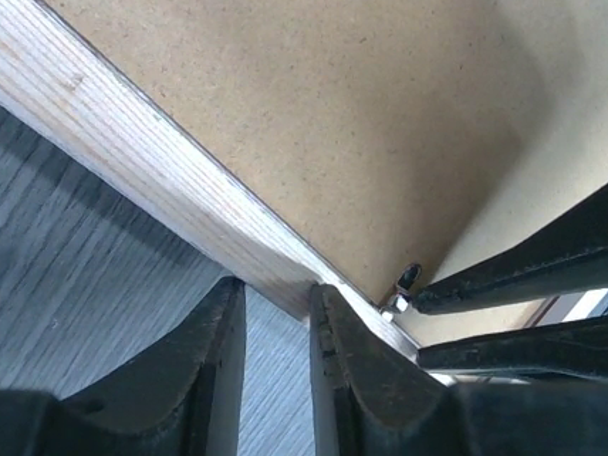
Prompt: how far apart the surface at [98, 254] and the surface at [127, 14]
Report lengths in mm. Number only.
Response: 53

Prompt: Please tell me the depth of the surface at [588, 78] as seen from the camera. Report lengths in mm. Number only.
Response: 193

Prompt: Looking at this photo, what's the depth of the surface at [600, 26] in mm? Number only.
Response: 184

